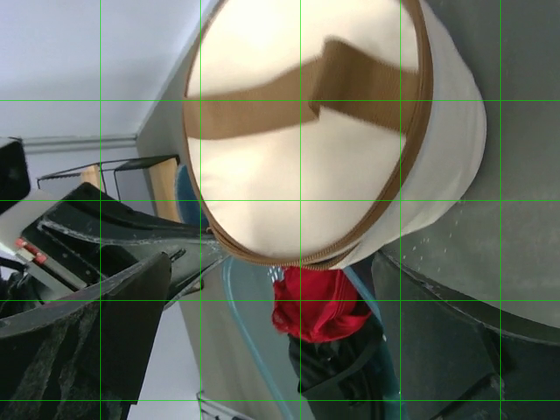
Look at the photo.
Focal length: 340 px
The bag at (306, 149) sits 17.4 cm from the camera.
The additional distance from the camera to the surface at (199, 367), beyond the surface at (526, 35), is 64.9 cm.
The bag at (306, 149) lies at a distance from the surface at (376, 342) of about 25.6 cm.
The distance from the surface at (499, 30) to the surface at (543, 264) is 18.0 cm.
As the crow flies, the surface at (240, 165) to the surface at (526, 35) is 22.5 cm.
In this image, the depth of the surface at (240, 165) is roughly 20.6 cm.
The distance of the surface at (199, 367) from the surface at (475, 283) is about 78.3 cm.
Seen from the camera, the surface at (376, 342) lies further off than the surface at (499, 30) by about 9.7 cm.
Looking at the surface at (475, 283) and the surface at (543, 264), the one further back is the surface at (475, 283).
